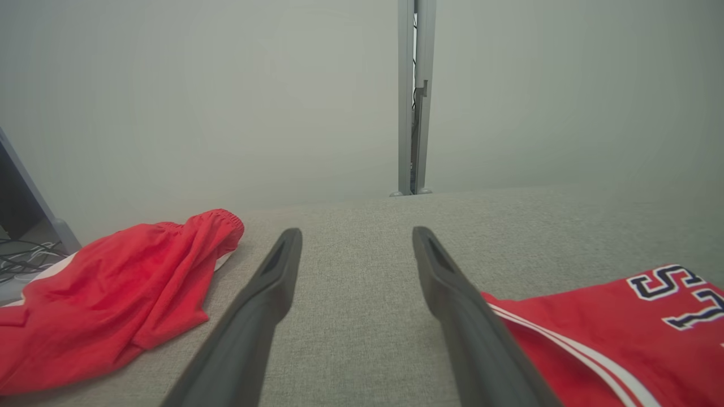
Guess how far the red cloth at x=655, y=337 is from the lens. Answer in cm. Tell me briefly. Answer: Roughly 14.8cm from the viewpoint.
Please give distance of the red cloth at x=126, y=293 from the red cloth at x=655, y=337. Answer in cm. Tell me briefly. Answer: Around 37.1cm, point to point.
